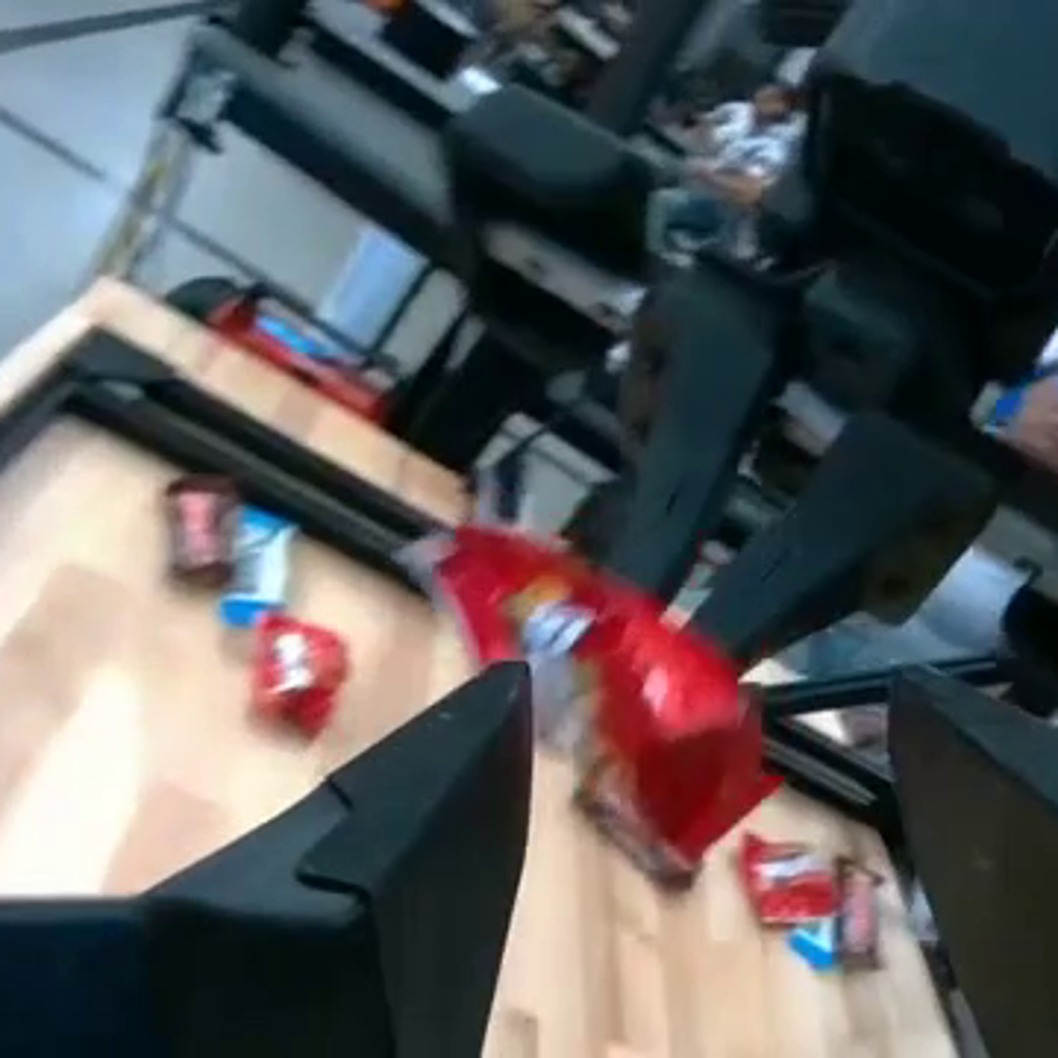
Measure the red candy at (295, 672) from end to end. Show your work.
Actual size ~ 4.9 cm
Edges: (256, 657), (338, 689)
Size in pixels = sqrt((338 - 256)**2 + (689 - 657)**2) = 88 px
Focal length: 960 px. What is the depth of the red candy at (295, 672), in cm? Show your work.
Distance from the camera = focal length * actual size / size in pixels = 960 * 4.9 / 88 = 53.5 cm
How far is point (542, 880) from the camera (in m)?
0.558
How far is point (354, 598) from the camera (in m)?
0.635
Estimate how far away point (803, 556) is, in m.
0.169
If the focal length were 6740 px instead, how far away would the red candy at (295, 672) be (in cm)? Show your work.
Distance from the camera = focal length * actual size / size in pixels = 6740 * 4.9 / 88 = 375.3 cm
